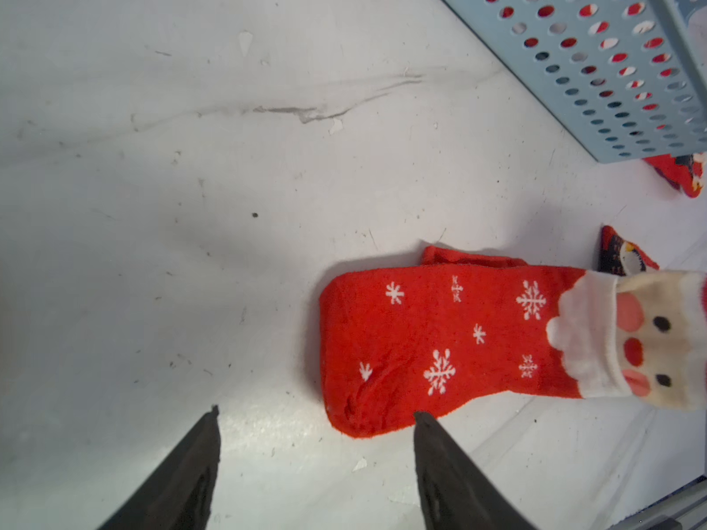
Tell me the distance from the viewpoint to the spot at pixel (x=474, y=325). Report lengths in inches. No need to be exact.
7 inches
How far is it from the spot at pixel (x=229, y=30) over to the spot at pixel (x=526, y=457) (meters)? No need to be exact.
0.33 meters
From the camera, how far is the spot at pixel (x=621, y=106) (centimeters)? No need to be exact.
25 centimeters
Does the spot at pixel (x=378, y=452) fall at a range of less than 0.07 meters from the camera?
no
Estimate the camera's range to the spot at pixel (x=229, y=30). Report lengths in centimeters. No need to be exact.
13 centimeters
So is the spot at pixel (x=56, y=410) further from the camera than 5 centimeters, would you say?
yes
